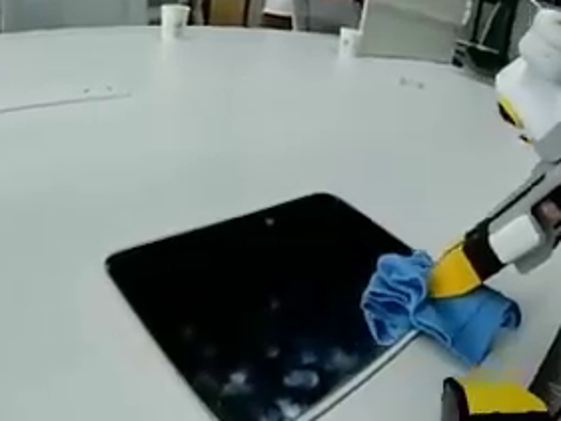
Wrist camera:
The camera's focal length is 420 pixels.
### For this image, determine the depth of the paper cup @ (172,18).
The depth is 94 cm.

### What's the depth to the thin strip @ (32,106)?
48 cm.

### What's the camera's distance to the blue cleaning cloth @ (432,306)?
Looks like 27 cm.

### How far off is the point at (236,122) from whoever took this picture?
It's roughly 54 cm from the lens.

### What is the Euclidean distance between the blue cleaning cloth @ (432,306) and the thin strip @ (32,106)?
It's about 52 cm.

